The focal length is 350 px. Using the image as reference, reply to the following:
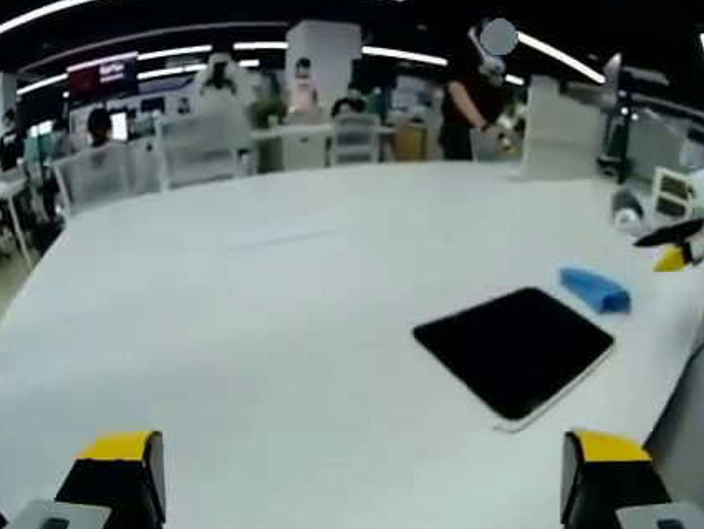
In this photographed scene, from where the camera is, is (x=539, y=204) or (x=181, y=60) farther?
(x=181, y=60)

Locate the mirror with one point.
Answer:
(514,350)

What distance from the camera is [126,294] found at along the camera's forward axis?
45.5cm

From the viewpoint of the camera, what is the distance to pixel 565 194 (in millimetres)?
1091

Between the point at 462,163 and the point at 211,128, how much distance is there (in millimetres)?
1362

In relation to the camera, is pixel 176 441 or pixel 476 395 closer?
pixel 176 441

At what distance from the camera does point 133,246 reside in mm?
631

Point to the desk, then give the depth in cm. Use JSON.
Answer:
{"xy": [236, 355], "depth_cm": 34.8}

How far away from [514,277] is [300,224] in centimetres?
42.6

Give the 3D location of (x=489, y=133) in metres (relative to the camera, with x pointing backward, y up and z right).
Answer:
(-1.565, 0.653, 0.678)

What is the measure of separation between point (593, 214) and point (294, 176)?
0.983 m

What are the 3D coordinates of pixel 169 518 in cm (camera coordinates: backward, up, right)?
(-17.6, -17.9, -13.1)

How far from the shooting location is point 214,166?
185.4cm

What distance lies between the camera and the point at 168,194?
1.009 metres

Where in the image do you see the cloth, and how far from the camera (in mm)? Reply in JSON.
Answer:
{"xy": [595, 289], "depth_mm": 431}

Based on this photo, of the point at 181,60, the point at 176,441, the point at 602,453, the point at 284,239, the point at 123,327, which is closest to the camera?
the point at 602,453

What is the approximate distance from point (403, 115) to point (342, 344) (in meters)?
4.755

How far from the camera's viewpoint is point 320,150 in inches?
123.06

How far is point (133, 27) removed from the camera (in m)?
3.228

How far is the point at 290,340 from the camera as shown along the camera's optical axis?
0.374 metres
